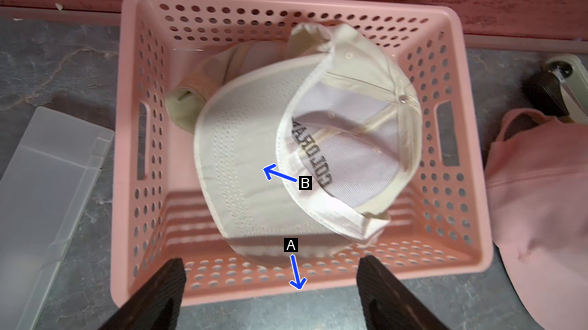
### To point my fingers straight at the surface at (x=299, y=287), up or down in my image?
Aiming the end effector at the surface at (x=299, y=287) requires, in the camera image, a move down.

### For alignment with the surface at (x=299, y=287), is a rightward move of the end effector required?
Yes.

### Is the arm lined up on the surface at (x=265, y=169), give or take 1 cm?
No.

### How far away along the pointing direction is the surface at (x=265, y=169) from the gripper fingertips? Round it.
The gripper's remaining advance to be level with the surface at (x=265, y=169) is 12 cm.

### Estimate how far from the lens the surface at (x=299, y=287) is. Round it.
The camera's distance to the surface at (x=299, y=287) comes out to 19 cm.

